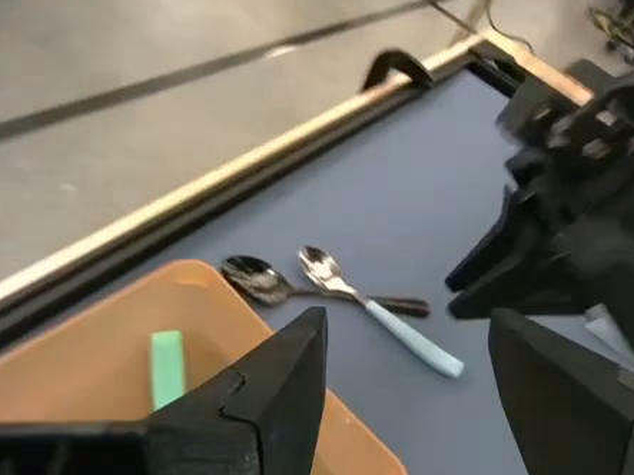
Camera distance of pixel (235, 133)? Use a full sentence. The z-distance from the camera to pixel (235, 133) is 169.4 centimeters.
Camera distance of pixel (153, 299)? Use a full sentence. The z-distance from the camera to pixel (153, 299) is 28.8 centimeters.
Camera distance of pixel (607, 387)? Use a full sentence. The z-distance from the camera to pixel (607, 387) is 6.2 centimeters.
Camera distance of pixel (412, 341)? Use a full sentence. The z-distance from the camera to pixel (412, 341) is 35.1 centimeters.
